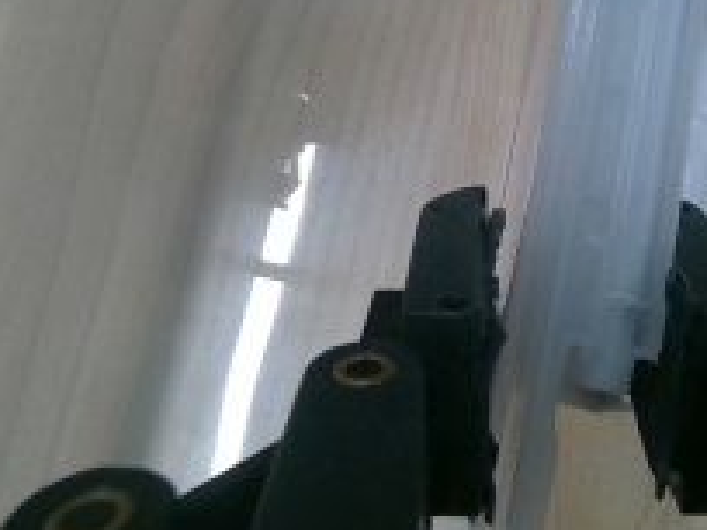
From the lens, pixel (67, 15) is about 19.5 centimeters away.
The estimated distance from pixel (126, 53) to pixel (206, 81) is 2.1 centimeters.
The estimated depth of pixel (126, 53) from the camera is 19.2 centimeters.
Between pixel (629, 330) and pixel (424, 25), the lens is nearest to pixel (629, 330).
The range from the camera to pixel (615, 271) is 7.3 centimeters.
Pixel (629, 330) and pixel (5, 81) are 17.3 centimeters apart.
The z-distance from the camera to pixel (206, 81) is 18.9 centimeters.
